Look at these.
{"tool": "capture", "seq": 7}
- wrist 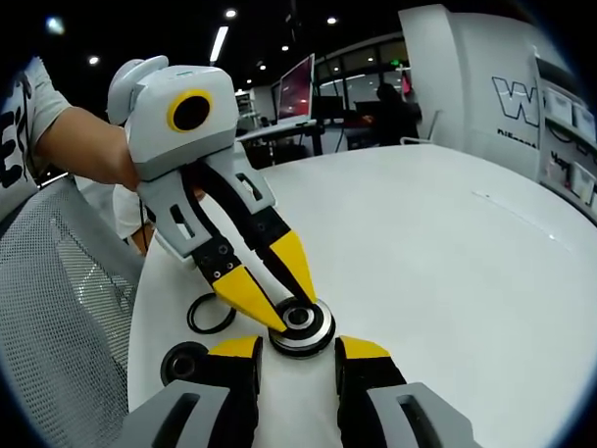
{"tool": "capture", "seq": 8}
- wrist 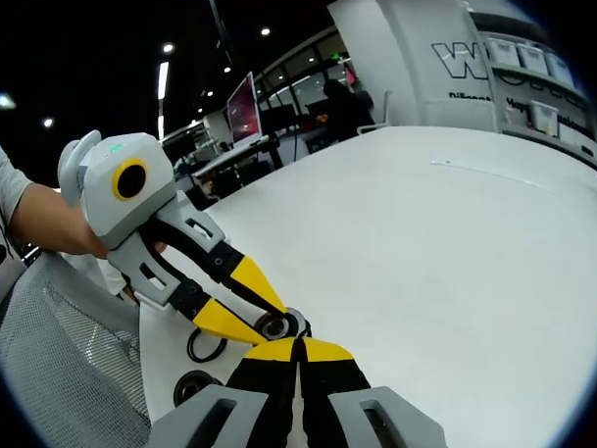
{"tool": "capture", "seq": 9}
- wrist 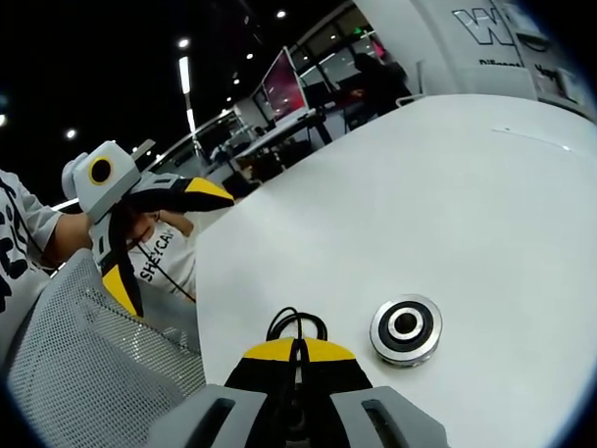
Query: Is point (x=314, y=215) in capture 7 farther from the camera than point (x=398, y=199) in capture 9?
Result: yes
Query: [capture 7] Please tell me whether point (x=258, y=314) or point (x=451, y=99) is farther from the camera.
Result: point (x=451, y=99)
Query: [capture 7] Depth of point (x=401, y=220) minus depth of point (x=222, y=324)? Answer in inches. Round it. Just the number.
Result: 4
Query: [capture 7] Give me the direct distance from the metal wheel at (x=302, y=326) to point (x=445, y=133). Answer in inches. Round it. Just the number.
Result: 90
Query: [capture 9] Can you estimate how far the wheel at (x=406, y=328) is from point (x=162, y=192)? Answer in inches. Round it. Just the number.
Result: 9
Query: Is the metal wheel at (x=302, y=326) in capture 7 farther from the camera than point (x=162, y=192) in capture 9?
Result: no
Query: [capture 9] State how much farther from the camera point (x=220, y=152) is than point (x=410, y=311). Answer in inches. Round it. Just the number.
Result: 121
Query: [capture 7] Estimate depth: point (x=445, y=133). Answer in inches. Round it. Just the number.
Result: 61
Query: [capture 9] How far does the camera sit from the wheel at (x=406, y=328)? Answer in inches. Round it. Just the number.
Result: 3
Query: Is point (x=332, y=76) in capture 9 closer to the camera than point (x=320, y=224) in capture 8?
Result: no
